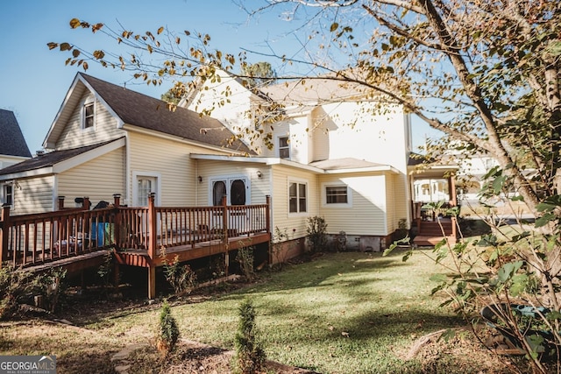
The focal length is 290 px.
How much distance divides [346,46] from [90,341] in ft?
18.0

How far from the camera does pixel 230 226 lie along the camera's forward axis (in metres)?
10.7

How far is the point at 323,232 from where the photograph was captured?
13.3 meters

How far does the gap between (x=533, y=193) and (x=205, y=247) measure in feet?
22.2

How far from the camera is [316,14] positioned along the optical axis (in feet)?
12.7

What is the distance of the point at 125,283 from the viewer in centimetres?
771

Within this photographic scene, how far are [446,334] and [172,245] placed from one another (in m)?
6.07

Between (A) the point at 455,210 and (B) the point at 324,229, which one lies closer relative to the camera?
(A) the point at 455,210

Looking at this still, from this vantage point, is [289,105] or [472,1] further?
[289,105]

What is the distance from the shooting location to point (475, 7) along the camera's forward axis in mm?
3639

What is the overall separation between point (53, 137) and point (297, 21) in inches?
485

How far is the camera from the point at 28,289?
4.90 metres

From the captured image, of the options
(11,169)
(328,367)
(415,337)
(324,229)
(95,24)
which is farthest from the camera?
(324,229)

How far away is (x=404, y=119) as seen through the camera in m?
14.0

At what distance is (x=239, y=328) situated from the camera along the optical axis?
302cm

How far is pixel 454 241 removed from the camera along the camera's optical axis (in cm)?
1214

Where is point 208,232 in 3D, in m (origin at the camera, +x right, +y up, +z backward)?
(-1.98, -1.25, -8.02)

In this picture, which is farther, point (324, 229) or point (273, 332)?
point (324, 229)

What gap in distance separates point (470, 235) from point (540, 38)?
576 inches

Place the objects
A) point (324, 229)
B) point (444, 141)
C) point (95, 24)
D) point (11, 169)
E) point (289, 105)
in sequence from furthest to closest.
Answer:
point (324, 229), point (11, 169), point (444, 141), point (289, 105), point (95, 24)

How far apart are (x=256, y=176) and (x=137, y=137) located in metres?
4.40

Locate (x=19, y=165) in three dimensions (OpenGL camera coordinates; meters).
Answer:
(-9.01, 0.73, -10.12)

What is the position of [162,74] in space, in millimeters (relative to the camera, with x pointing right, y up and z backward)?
(-1320, 1266, -3279)
